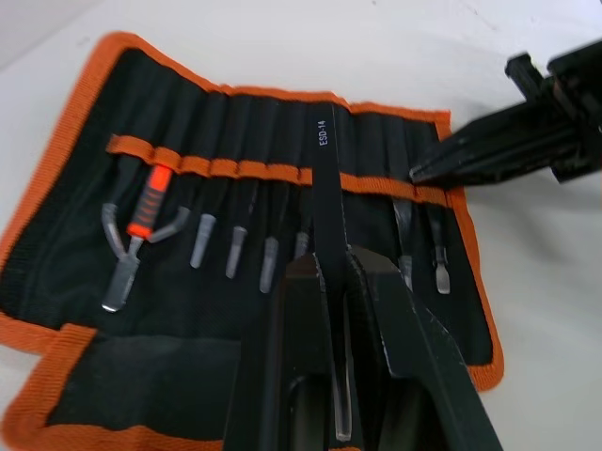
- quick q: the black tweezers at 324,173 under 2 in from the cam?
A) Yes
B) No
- B
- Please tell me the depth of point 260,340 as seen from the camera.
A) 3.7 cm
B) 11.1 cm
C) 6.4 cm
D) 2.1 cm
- C
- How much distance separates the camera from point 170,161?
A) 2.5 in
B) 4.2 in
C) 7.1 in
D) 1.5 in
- C
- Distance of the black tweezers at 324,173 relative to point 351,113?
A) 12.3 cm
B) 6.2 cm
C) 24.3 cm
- A
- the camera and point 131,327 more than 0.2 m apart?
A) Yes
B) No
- B
